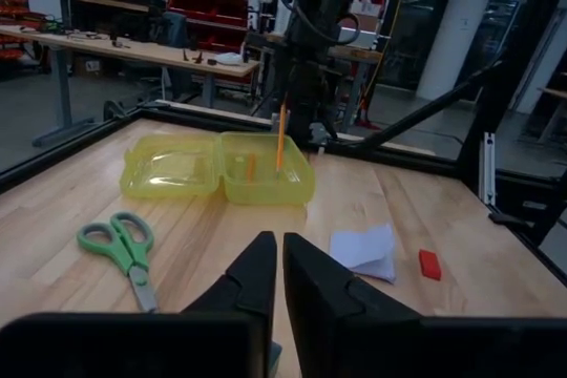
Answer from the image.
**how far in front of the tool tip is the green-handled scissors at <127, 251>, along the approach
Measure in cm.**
23.0

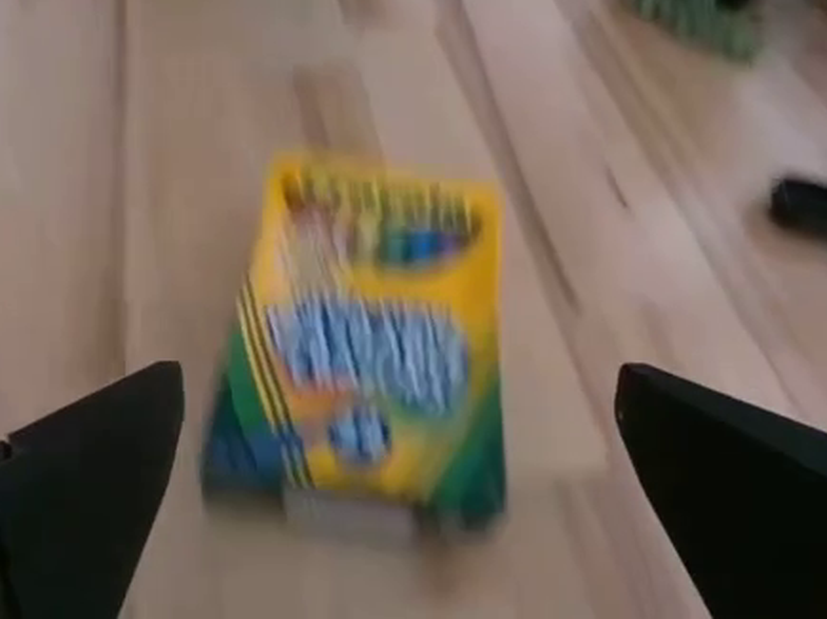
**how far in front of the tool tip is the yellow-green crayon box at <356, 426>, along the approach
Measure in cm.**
3.1

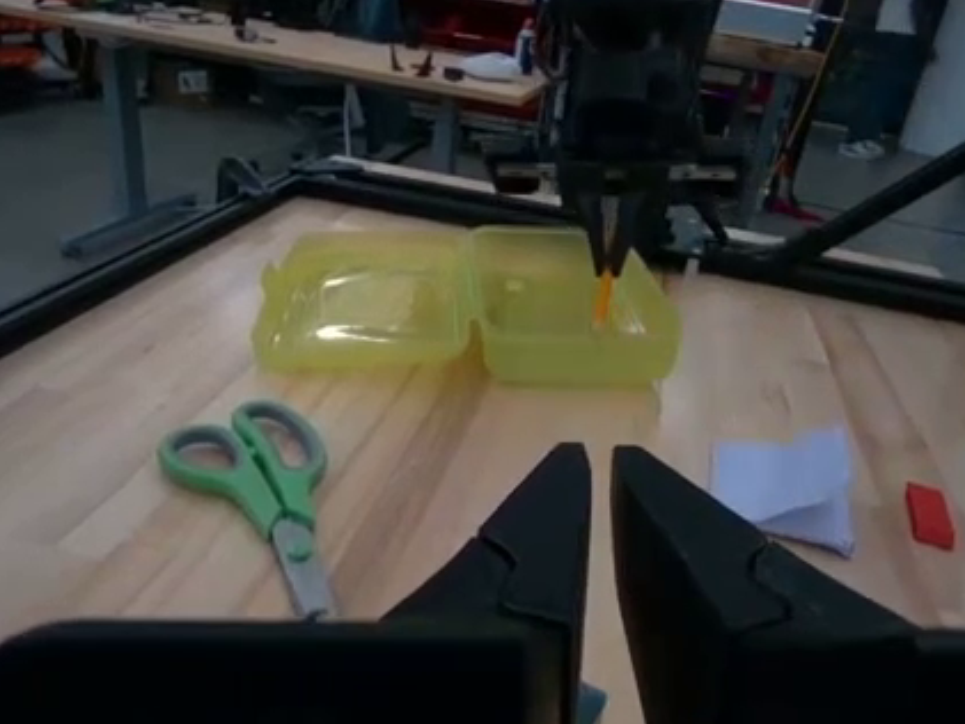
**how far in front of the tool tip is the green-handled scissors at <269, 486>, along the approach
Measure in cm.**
23.0

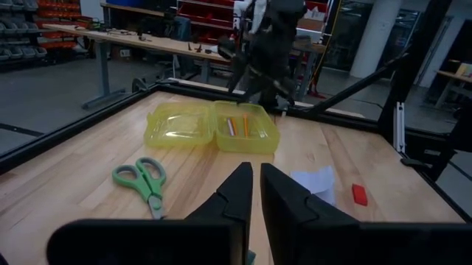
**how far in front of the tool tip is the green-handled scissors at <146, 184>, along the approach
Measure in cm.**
22.6

